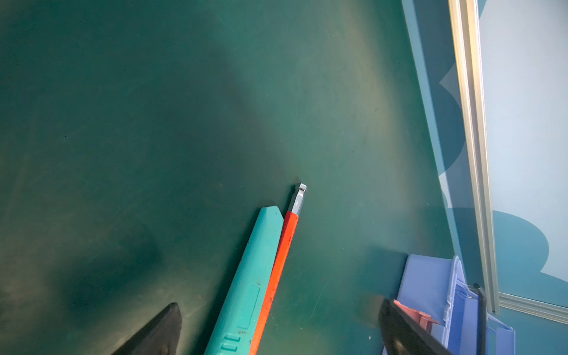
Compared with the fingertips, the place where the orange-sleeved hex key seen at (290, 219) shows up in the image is higher.
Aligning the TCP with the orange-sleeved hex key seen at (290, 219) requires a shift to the right.
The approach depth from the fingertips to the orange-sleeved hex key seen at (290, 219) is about 8 centimetres.
